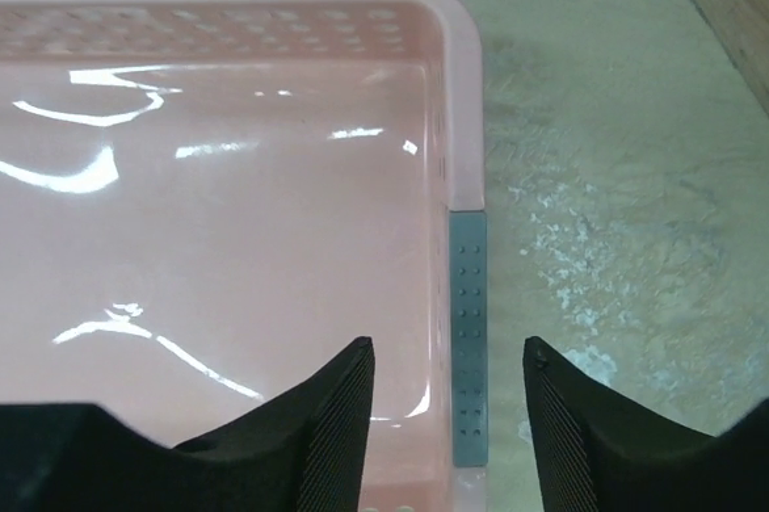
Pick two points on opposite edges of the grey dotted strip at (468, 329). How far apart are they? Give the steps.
True size ~ 7.7 cm
Edge pixels: (467, 210), (470, 467)
Apparent size = sqrt((470 - 467)**2 + (467 - 210)**2) = 257 px
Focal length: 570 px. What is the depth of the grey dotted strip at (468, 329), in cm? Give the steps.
Depth = focal length * true size / apparent size = 570 * 7.7 / 257 = 17.1 cm
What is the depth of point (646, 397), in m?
0.265
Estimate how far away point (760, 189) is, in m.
0.256
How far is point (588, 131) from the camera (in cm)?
25.0
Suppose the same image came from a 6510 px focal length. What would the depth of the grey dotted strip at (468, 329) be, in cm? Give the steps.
Depth = focal length * true size / apparent size = 6510 * 7.7 / 257 = 195.0 cm
